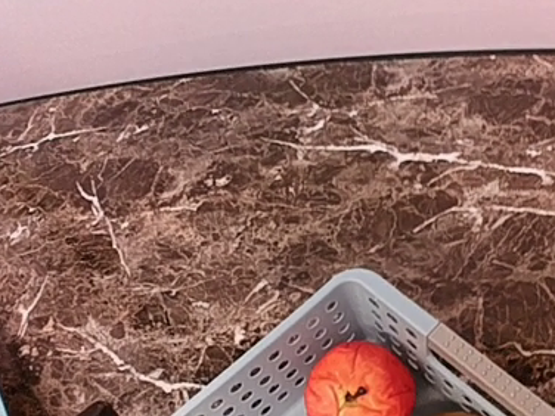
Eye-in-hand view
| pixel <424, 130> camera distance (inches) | 17.8 |
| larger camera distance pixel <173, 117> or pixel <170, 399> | pixel <173, 117> |
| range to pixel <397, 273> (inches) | 14.6 |
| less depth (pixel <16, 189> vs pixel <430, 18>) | pixel <430, 18> |
